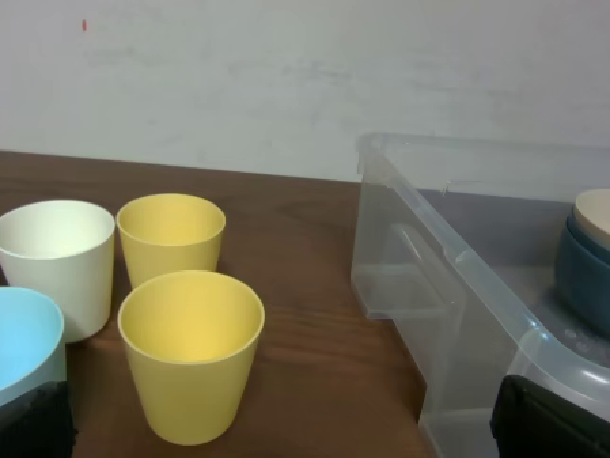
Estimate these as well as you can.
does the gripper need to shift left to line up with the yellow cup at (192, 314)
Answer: yes
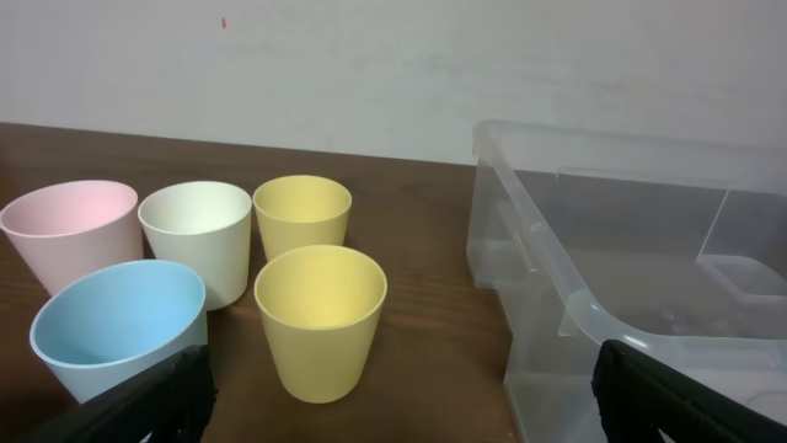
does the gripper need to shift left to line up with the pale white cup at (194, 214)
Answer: yes
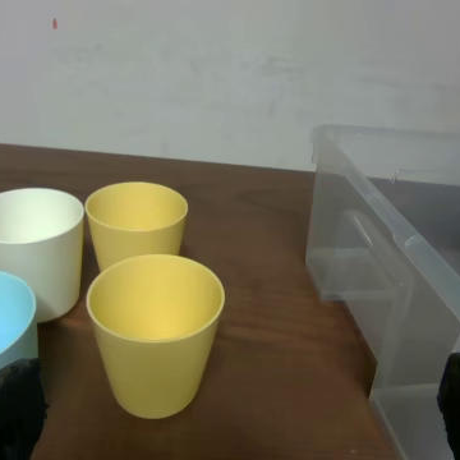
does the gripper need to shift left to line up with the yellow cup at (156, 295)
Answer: yes
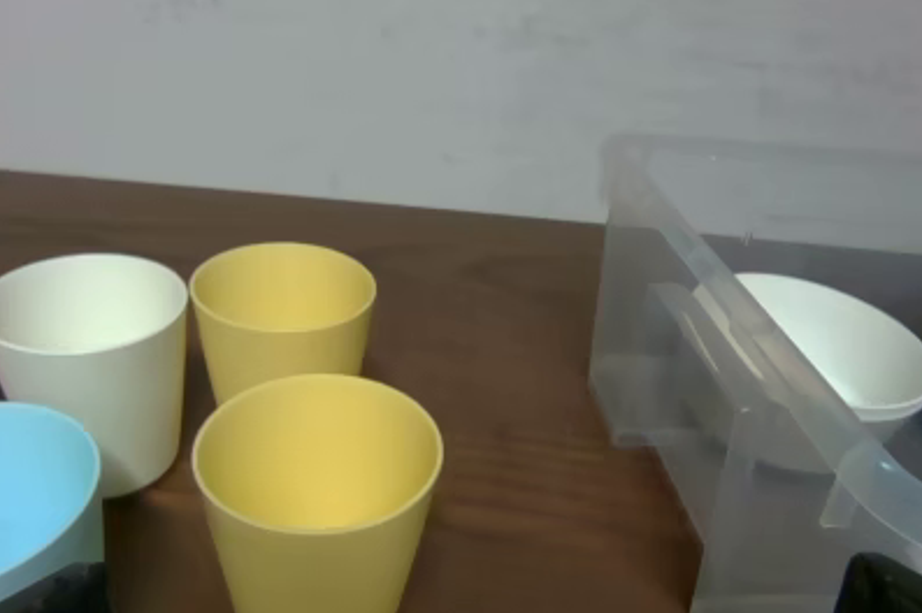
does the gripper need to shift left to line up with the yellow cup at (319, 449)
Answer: yes
